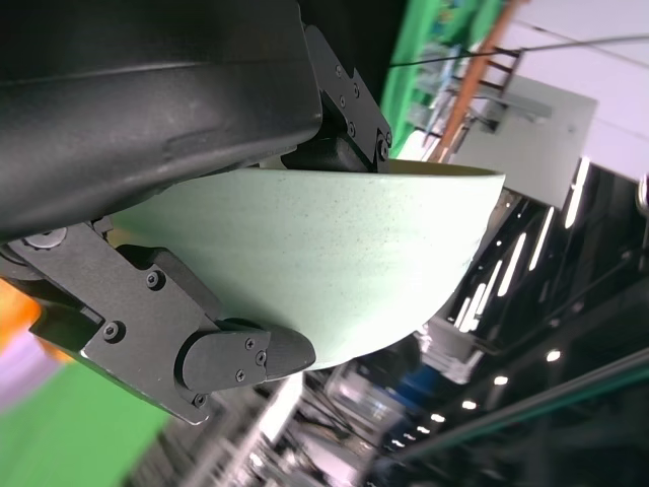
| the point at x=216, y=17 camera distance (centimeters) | 7.5 |
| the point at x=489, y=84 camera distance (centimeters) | 107.1 |
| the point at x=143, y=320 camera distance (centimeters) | 8.7 |
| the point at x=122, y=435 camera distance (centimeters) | 60.3 |
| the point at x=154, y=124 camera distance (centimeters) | 6.6 |
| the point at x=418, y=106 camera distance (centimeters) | 88.0 |
